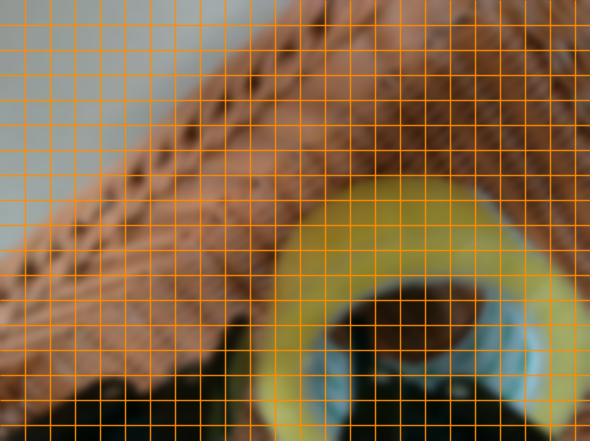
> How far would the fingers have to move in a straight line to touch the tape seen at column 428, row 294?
It's 2.6 in.
